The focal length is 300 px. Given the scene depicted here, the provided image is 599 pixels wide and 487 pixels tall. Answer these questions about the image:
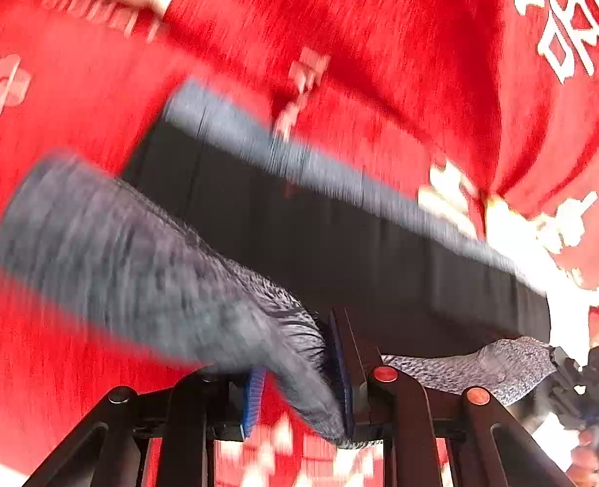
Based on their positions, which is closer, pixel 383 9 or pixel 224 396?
pixel 224 396

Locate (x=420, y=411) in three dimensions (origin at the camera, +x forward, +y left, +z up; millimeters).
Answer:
(66, -32, -44)

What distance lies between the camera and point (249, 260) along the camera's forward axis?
0.239 metres

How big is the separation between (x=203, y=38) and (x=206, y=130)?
4.69 inches

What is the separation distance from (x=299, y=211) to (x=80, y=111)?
0.224 metres

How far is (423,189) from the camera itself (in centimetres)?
37.5

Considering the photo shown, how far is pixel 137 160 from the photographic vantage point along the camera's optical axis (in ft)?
0.711

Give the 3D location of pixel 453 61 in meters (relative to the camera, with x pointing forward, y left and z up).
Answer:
(0.269, -0.178, 0.207)

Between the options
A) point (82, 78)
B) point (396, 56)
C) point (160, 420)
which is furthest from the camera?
point (396, 56)

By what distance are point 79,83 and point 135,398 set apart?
0.277 meters

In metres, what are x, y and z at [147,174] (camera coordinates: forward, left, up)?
(0.218, 0.123, 0.055)

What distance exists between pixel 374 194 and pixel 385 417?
0.899 feet

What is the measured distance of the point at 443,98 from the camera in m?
0.313

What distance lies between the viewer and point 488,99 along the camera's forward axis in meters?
0.300

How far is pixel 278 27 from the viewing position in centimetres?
26.4

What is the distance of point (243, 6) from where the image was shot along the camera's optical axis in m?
0.240

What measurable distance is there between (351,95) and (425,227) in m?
0.185

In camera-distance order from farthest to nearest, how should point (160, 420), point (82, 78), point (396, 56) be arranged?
point (396, 56) > point (82, 78) > point (160, 420)

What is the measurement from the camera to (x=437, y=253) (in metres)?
0.348

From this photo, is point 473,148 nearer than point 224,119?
No

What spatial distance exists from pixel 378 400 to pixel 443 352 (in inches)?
10.30

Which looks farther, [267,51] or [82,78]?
[267,51]

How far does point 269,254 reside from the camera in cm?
24.9
